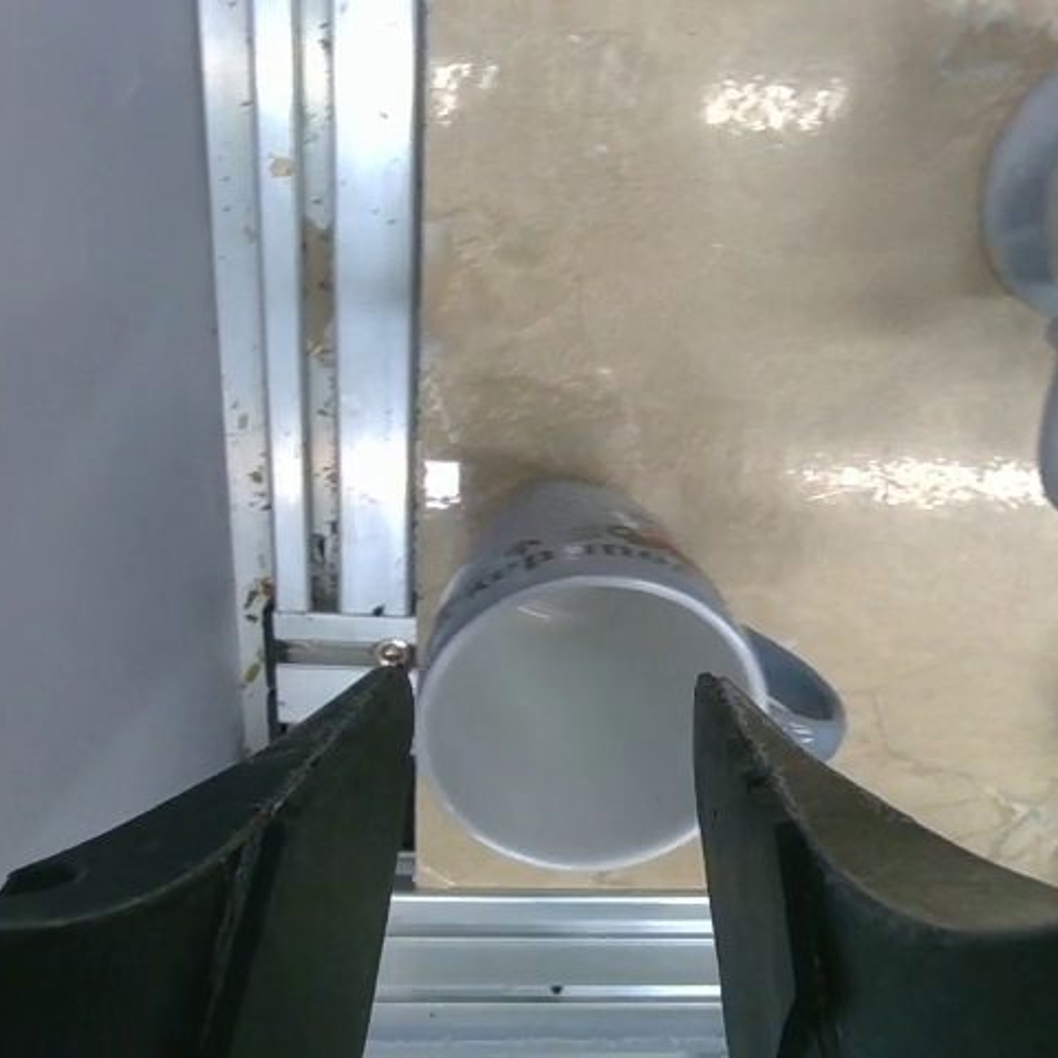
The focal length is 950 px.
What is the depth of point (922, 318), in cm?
24.6
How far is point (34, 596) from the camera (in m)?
0.179
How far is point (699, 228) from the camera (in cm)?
23.3
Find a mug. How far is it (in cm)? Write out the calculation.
Position in the image: (605, 682)
Edge pixels: (473, 833), (710, 584)
Apparent span = √((710 − 473)² + (833 − 584)²) = 344 px
Actual span ≈ 6.7 cm
Distance from the camera = focal length × actual span ÷ apparent span = 950 × 6.7 ÷ 344 = 18.5 cm
